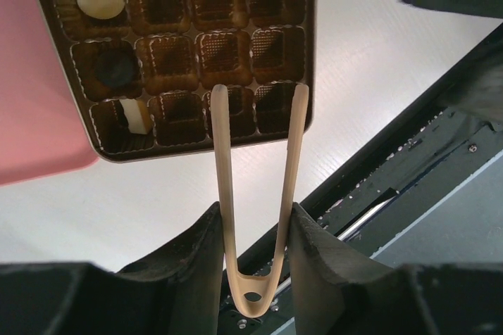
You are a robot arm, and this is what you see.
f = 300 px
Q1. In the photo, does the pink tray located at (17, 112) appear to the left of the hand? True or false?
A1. true

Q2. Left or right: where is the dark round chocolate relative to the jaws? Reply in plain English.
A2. Left, I think.

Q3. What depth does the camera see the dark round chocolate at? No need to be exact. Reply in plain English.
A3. That's 24 cm.

